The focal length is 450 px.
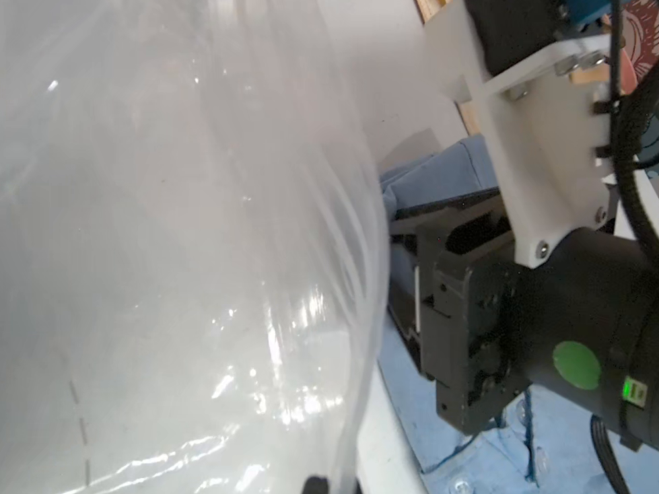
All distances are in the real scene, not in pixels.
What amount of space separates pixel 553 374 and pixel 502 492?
0.427 feet

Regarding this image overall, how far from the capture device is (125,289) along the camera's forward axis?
181mm

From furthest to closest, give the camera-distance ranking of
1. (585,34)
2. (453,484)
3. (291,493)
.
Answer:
(453,484)
(291,493)
(585,34)

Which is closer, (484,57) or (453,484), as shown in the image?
(484,57)

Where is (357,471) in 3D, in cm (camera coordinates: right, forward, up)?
(1.3, 21.6, -9.9)

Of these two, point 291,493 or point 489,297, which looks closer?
point 489,297

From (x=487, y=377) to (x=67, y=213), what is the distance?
0.17 m

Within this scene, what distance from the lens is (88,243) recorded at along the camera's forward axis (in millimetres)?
177

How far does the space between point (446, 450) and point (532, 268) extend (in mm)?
125

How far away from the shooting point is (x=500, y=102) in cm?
14.6

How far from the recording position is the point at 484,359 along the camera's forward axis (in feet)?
0.55

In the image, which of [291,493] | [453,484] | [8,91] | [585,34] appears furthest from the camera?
[453,484]

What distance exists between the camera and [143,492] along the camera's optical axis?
16.8cm

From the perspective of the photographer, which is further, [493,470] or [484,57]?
[493,470]

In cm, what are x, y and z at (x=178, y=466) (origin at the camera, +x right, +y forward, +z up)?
(-5.8, 17.7, -8.0)

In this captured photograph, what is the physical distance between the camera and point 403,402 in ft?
0.78

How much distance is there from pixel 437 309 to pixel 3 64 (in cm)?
19.0

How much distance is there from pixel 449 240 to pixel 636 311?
62mm

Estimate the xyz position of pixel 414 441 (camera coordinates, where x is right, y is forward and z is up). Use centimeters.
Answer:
(4.4, 23.5, -9.4)

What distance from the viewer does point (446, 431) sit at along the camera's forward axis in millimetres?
248

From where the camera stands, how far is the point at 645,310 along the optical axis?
0.472 ft

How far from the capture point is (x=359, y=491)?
0.291 ft

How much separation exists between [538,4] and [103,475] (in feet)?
0.68
